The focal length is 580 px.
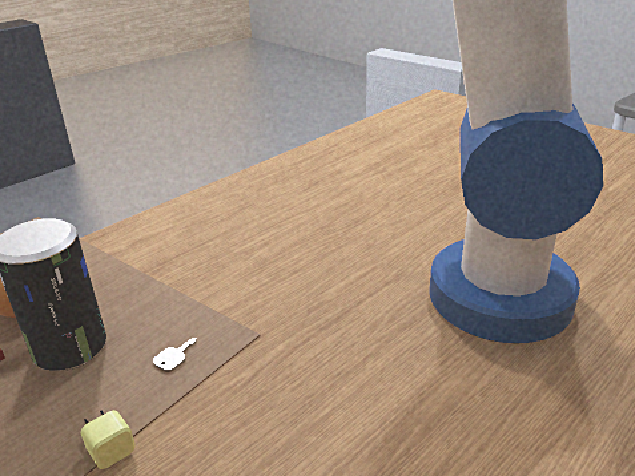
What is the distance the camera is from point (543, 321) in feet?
1.672

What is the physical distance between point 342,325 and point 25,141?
2.250 metres

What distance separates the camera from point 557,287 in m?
0.536

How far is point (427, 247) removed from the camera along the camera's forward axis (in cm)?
66.3

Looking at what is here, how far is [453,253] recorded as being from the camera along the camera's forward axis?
1.932 feet

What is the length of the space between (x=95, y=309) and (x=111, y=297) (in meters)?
0.090

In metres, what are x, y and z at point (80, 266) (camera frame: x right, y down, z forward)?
(-0.198, 0.024, 0.480)

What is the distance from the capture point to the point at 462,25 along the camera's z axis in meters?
0.436

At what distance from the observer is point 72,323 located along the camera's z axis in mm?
485

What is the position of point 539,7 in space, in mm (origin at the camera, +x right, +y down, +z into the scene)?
(154, -160, 406)

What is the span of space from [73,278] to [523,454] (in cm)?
37.4

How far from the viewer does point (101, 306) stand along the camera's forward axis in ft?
1.916

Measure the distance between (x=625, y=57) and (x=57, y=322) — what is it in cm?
269.7

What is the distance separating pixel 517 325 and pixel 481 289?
1.82 inches

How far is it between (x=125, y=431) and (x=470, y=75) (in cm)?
37.2

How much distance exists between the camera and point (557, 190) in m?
0.450

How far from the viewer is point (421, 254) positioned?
65.2 cm

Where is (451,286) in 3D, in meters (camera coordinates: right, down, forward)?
(0.124, 0.045, 0.542)
